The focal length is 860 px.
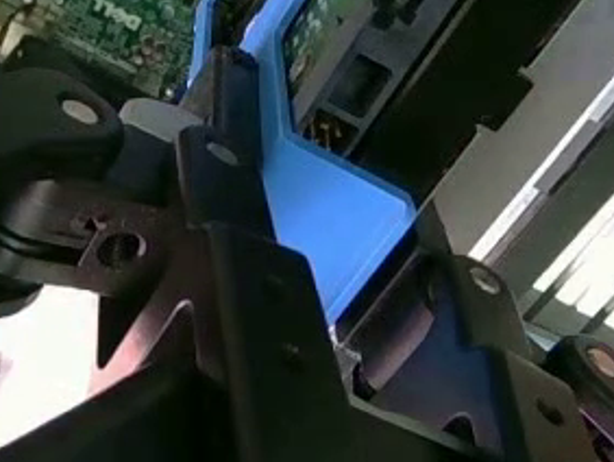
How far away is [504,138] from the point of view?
1.281 feet

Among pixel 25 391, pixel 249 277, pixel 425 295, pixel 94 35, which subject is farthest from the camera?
pixel 25 391

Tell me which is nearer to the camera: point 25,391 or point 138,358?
point 138,358

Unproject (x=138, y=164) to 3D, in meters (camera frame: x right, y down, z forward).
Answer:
(-0.022, -0.009, 0.113)

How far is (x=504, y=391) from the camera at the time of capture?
0.10 m

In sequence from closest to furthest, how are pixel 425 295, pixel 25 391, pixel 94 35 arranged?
pixel 425 295 → pixel 94 35 → pixel 25 391

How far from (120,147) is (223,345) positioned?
39 mm

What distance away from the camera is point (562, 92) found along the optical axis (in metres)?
0.35

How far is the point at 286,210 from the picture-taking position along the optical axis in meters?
0.14

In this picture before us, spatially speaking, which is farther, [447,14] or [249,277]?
[447,14]

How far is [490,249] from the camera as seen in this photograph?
1.107ft

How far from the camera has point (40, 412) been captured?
1.988ft

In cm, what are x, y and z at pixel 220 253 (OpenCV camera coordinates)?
(-0.9, 0.2, 9.3)

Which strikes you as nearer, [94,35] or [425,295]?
[425,295]

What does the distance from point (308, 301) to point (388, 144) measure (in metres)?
0.06

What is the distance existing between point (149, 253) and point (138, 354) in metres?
0.01

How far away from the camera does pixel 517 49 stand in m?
0.14

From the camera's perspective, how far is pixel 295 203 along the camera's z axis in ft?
0.45

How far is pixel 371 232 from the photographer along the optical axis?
0.14m

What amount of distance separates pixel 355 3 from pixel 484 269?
0.05 meters

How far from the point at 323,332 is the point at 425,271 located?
0.04m

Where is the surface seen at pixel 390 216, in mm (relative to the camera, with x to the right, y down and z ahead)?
(13, -2, 137)
